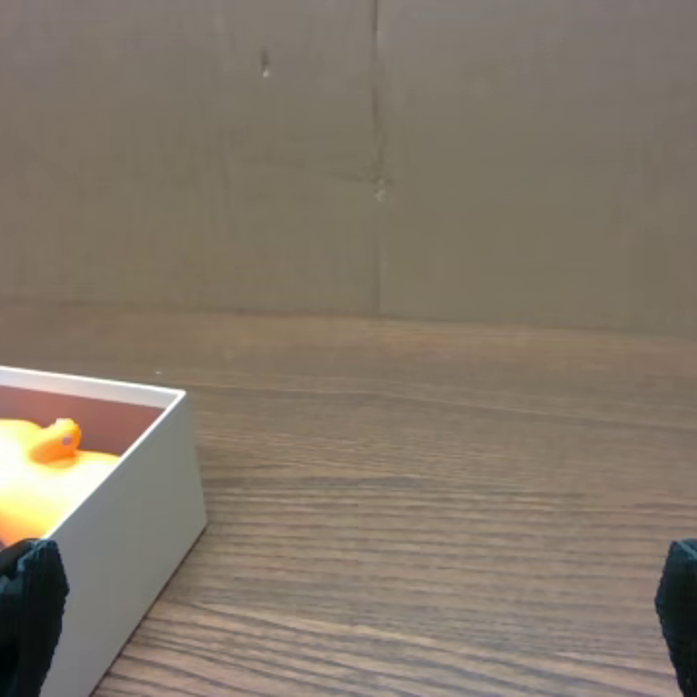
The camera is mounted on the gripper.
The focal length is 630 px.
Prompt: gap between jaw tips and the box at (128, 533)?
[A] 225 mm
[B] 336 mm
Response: [A]

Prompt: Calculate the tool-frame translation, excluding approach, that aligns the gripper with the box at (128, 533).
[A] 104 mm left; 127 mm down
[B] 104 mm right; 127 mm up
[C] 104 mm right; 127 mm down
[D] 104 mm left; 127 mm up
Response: [A]

